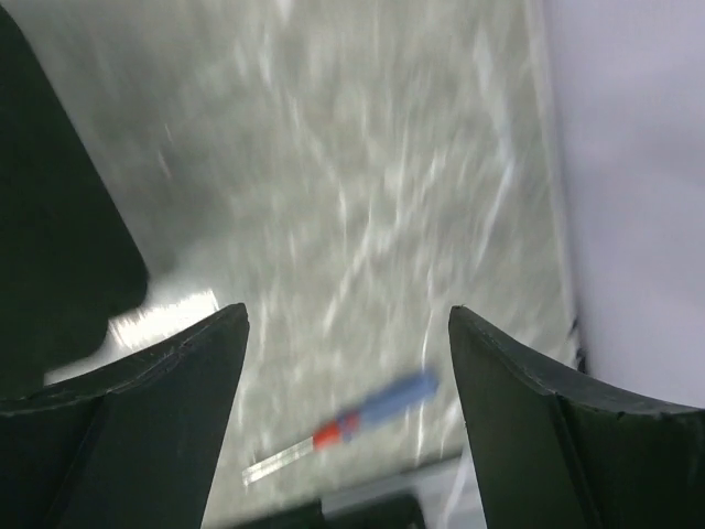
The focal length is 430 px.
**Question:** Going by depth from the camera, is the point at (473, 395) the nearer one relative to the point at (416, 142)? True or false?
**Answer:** true

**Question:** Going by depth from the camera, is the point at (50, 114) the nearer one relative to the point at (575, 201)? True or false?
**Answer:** true

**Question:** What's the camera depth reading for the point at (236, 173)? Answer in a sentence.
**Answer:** From the look of it, the point at (236, 173) is 11.3 inches from the camera.

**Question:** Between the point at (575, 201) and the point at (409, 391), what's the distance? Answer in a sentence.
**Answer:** From the point at (575, 201) to the point at (409, 391) it is 7.5 inches.

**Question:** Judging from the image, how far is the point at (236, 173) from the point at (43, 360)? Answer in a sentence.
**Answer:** The real-world distance between the point at (236, 173) and the point at (43, 360) is approximately 7.4 inches.

